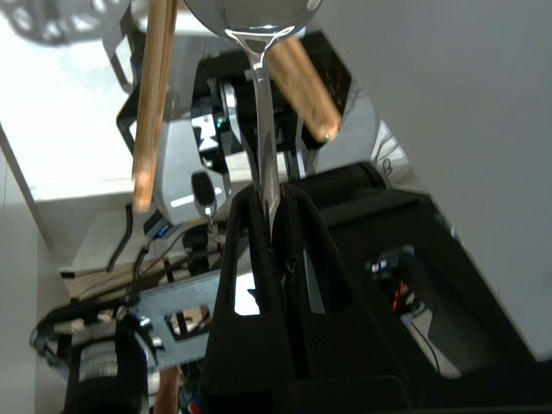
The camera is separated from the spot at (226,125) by 31 inches.
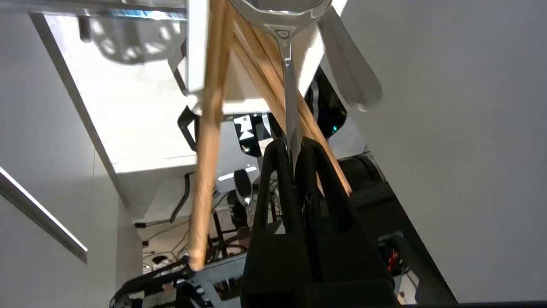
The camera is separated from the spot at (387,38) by 7 inches.
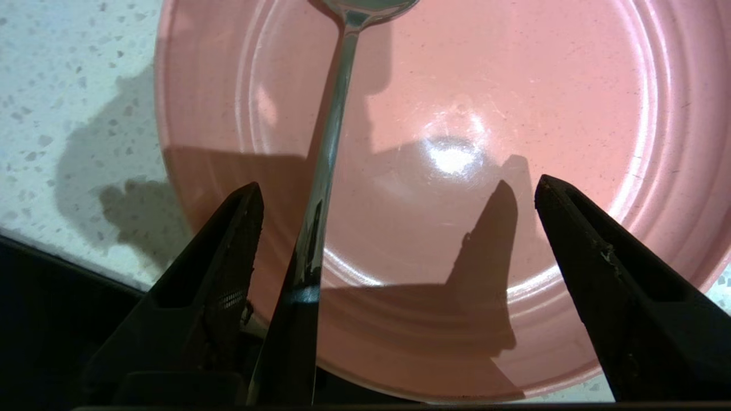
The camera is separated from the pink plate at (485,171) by 5 inches.
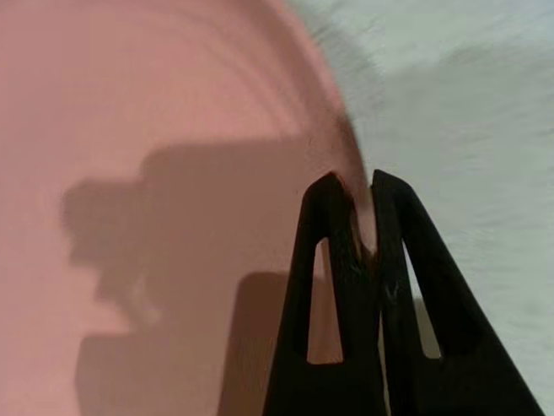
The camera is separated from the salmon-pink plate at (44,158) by 8 inches.
